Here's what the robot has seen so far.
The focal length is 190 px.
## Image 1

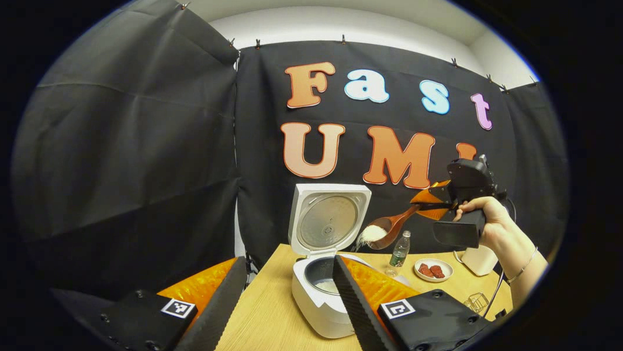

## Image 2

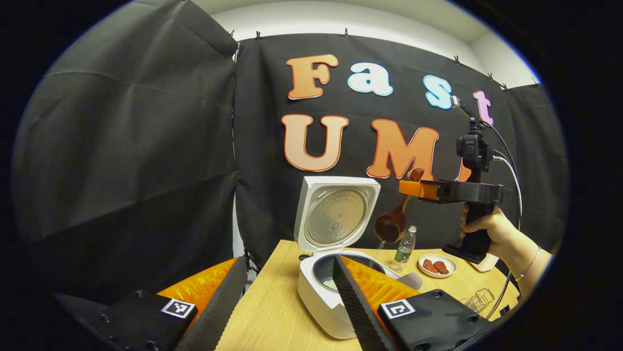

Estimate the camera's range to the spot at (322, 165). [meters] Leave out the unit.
0.874
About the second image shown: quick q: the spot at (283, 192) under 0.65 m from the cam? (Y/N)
N
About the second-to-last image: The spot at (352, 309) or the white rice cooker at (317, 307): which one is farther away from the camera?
white rice cooker at (317, 307)
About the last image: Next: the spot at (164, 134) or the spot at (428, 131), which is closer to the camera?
spot at (164, 134)
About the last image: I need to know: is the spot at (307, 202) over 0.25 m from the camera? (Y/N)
Y
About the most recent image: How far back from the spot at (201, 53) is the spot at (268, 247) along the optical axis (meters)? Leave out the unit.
0.455
